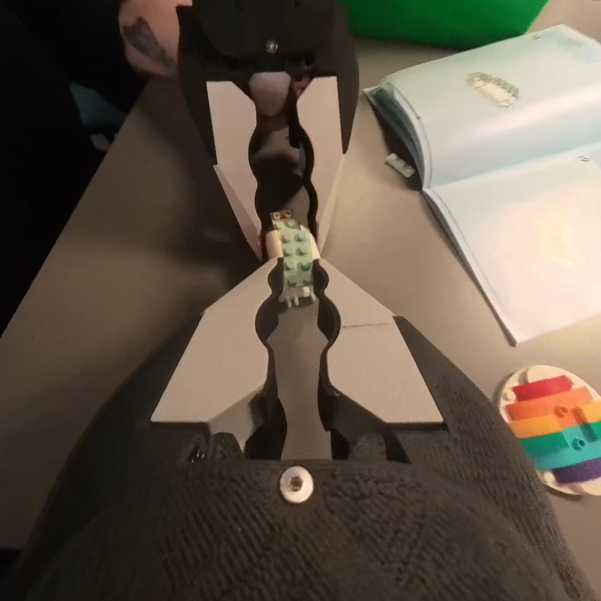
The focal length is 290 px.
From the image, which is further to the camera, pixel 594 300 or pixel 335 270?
pixel 594 300

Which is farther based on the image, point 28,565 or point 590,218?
point 590,218

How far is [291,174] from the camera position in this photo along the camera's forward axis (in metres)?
0.223

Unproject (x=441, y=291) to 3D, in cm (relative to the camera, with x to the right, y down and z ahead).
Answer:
(9.4, -0.7, 19.1)

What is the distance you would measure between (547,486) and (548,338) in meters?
0.082

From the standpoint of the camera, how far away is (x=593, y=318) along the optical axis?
18.5 centimetres

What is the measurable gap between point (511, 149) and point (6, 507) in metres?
0.385

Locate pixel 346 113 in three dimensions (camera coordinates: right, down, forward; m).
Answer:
(0.027, -0.109, 0.161)

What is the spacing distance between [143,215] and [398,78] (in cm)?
23.4

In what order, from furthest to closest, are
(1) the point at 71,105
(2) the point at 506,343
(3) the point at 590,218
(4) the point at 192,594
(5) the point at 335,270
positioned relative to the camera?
(1) the point at 71,105, (3) the point at 590,218, (2) the point at 506,343, (5) the point at 335,270, (4) the point at 192,594

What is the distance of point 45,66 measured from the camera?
0.224 m

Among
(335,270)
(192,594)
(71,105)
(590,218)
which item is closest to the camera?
(192,594)

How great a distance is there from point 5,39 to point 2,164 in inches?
3.71

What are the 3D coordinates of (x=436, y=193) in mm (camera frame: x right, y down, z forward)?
(104, -83, 216)

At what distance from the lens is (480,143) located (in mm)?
203

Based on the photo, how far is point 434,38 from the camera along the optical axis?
0.883 ft

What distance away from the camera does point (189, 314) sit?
0.608ft

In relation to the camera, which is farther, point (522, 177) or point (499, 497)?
point (522, 177)

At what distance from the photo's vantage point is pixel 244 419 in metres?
0.070

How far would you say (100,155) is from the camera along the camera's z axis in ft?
0.914

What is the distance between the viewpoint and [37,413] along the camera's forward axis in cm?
16.5

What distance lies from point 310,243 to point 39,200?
21.9 cm
